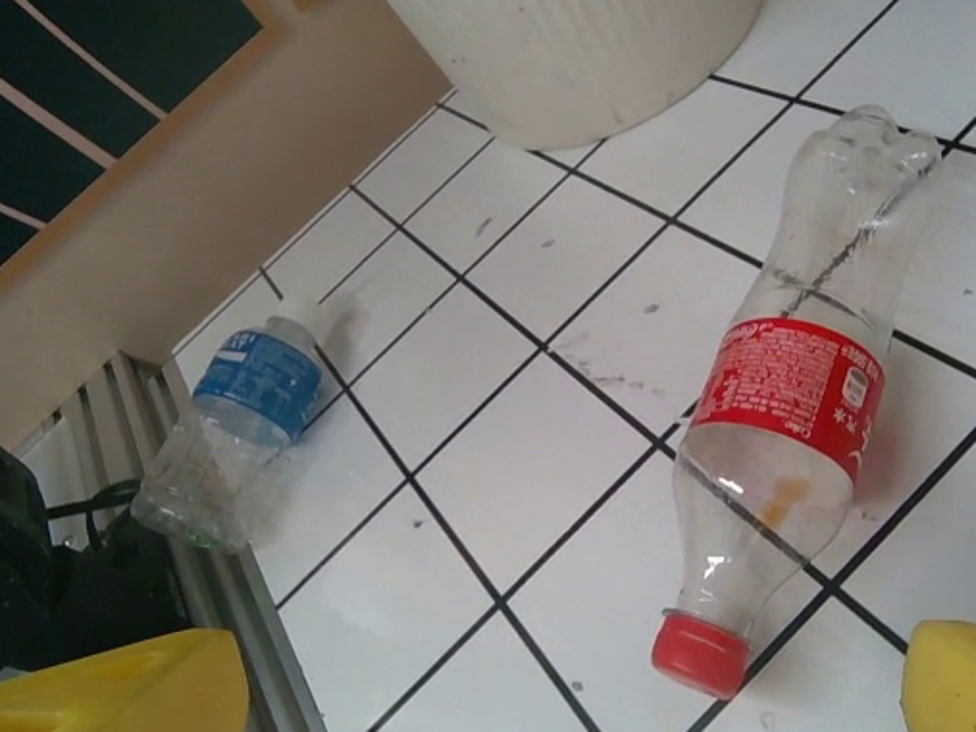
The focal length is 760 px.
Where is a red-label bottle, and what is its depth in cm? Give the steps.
Location: (790, 436)
Edge pixels: (713, 369), (870, 431)
Size in pixels = √((870 − 713)² + (431 − 369)²) = 169 px
True size ≈ 5.8 cm
Depth = focal length × true size ÷ size in pixels = 760 × 5.8 ÷ 169 = 26.1 cm
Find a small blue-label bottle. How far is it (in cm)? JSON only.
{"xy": [237, 420], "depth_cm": 43.4}
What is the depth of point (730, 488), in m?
0.255
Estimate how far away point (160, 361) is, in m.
0.683
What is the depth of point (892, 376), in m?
0.309
